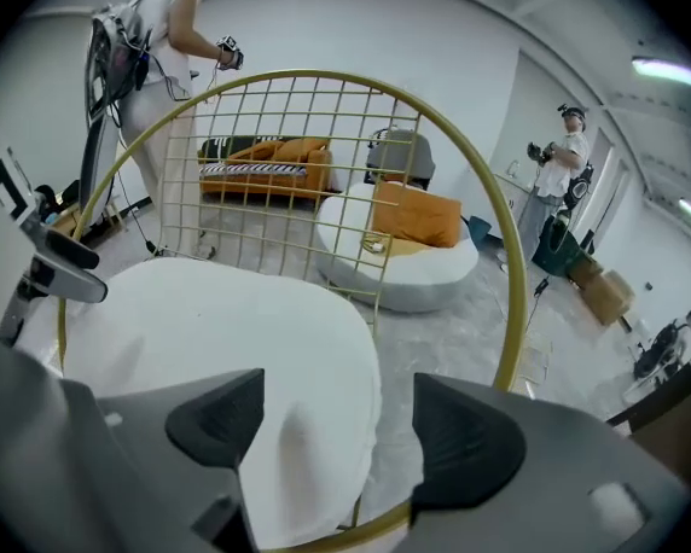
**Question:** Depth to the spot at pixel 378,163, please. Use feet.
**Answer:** 3.8

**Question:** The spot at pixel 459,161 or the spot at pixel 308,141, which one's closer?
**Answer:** spot at pixel 308,141

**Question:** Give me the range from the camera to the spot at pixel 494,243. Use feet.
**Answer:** 6.5

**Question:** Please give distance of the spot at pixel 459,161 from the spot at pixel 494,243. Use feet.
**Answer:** 3.6

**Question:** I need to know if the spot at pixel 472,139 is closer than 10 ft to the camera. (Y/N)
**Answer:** Y

